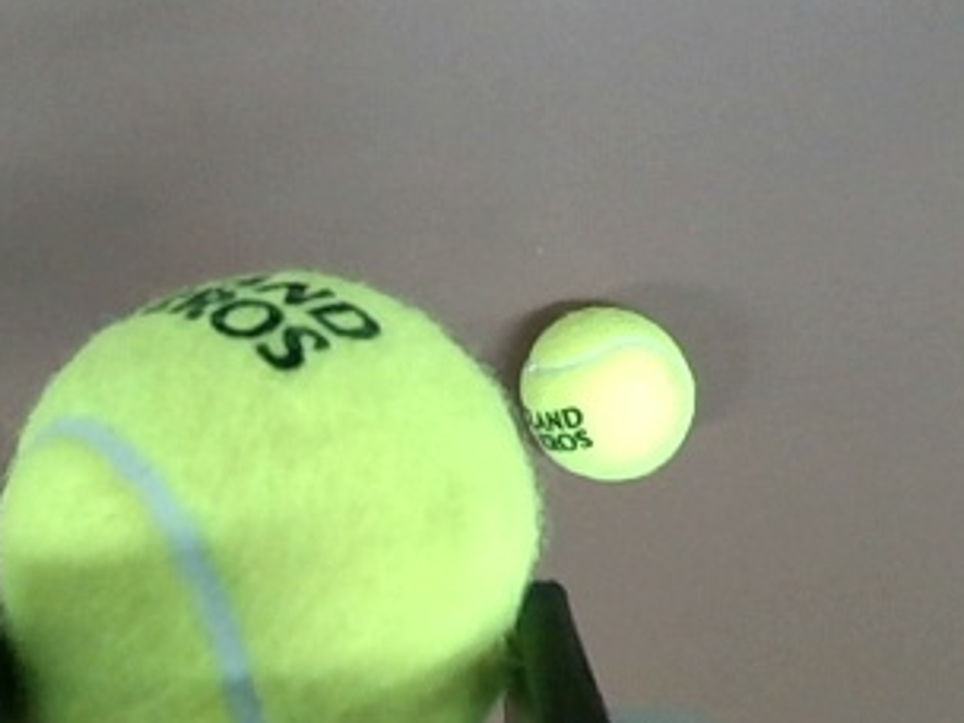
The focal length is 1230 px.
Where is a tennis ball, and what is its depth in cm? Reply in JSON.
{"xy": [271, 559], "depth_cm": 12.9}
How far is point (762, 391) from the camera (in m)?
0.52
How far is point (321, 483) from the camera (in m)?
0.13
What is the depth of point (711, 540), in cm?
53.9
